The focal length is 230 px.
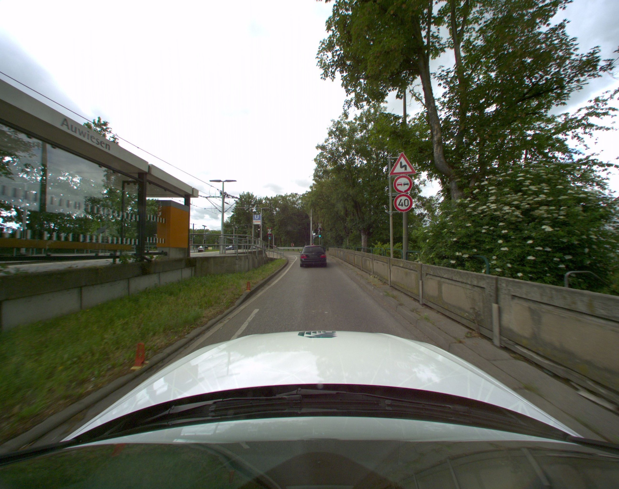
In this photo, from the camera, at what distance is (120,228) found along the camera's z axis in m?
39.3

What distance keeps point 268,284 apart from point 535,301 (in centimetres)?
745

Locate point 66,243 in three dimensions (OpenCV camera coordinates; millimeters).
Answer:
(-4956, 4, 4647)

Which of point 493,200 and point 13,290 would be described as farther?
point 493,200

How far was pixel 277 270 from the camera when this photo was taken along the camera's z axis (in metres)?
12.3

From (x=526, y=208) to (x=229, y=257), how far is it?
1063cm

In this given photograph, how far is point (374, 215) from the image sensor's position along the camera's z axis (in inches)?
804

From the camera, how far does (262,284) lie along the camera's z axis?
8500 millimetres

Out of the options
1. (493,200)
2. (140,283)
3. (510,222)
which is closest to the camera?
(140,283)

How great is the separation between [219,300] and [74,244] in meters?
3.09

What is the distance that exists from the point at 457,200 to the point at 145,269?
10104 mm

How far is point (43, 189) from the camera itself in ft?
63.8

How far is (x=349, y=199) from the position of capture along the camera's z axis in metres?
19.8

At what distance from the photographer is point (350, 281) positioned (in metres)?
9.11

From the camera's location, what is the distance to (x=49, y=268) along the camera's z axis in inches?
192

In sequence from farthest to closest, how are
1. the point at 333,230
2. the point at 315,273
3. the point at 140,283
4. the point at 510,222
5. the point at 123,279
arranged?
the point at 333,230 → the point at 315,273 → the point at 510,222 → the point at 140,283 → the point at 123,279

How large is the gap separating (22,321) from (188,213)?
5546mm

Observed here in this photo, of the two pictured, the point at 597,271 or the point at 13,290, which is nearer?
the point at 13,290

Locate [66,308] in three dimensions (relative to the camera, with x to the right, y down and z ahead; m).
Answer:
(-4.72, 1.23, 4.41)

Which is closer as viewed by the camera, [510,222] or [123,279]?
[123,279]

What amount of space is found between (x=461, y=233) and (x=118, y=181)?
35.6ft

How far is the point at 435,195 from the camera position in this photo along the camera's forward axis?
34.0ft

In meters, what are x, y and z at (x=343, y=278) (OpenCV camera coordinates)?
(1.30, 1.51, 10.00)
